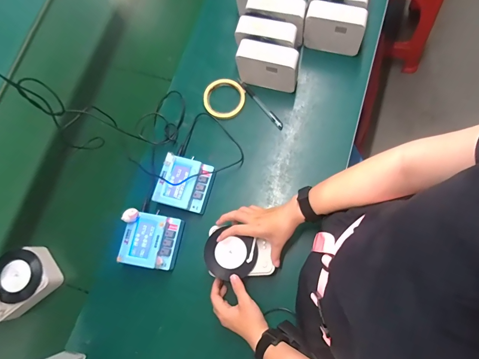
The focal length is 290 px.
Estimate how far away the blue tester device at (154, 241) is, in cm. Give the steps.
Edges: (123, 235), (178, 246)
Real size across the line of sight ≈ 11.2 cm
Apparent size = √((178 - 123)² + (246 - 235)²) = 56 px
Distance = focal length × real size / apparent size = 290 × 11.2 / 56 = 58.0 cm
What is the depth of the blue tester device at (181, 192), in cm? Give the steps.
Edges: (159, 175), (209, 189)
Real size across the line of sight ≈ 10.8 cm
Apparent size = √((209 - 159)² + (189 - 175)²) = 52 px
Distance = focal length × real size / apparent size = 290 × 10.8 / 52 = 60.2 cm
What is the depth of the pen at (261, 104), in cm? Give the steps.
Edges: (241, 82), (282, 128)
Real size across the line of sight ≈ 14.2 cm
Apparent size = √((282 - 241)² + (128 - 82)²) = 62 px
Distance = focal length × real size / apparent size = 290 × 14.2 / 62 = 66.4 cm
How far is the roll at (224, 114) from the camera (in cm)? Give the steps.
Edges: (202, 99), (245, 99)
Real size across the line of sight ≈ 9.8 cm
Apparent size = 245 - 202 = 43 px
Distance = focal length × real size / apparent size = 290 × 9.8 / 43 = 66.1 cm
